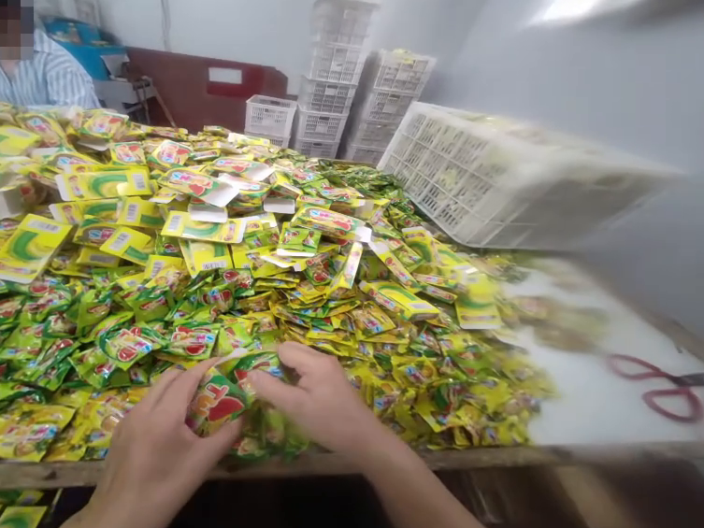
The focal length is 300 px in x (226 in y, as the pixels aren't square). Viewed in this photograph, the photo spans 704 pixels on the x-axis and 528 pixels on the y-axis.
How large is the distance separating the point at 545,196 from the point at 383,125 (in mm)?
2414

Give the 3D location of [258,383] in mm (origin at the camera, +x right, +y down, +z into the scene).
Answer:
(-86, 139, 271)

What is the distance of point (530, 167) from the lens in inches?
25.89

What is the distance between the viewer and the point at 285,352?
0.28 m

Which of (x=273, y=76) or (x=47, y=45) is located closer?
(x=47, y=45)

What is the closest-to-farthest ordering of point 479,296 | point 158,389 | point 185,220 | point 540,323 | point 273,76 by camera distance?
point 158,389 < point 185,220 < point 479,296 < point 540,323 < point 273,76

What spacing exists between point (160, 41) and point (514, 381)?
152.59 inches

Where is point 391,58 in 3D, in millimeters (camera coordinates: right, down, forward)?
(292, -2050, 2044)

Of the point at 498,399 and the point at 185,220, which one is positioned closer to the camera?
the point at 185,220

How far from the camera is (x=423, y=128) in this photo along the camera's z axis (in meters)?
0.87

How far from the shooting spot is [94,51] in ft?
5.69

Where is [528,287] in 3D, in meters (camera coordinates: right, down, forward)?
(0.399, 0.062, 0.805)

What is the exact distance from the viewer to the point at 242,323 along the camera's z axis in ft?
1.31

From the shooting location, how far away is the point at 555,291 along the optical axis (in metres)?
0.81

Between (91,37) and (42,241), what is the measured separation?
3145mm

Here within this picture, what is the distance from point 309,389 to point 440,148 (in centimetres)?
84.4

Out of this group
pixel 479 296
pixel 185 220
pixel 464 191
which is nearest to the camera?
pixel 185 220

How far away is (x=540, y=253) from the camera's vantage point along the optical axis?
0.95 metres

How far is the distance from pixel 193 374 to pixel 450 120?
0.93 metres

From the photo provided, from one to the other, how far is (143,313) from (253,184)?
1.031 ft

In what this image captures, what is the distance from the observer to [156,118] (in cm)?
266.1

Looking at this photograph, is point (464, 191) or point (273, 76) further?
point (273, 76)

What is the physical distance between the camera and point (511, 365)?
0.57m
